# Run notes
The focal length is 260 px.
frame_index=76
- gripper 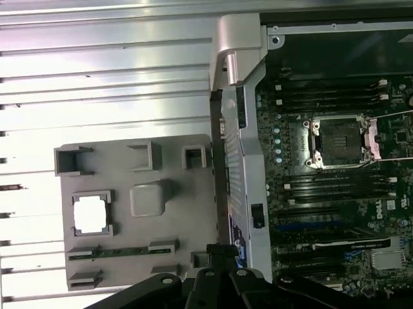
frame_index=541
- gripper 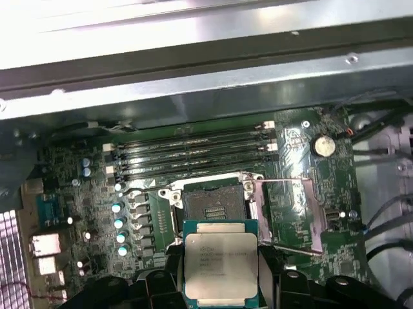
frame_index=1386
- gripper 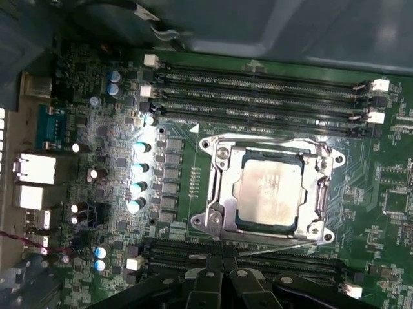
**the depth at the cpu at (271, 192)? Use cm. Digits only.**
17.5

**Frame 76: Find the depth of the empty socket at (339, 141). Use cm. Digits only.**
36.0

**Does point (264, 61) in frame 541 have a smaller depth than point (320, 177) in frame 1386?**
Yes.

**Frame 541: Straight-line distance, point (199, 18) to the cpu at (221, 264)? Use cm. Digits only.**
24.3

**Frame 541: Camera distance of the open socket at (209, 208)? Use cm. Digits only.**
24.6

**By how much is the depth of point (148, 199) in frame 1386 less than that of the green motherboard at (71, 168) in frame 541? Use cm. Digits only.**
6.0

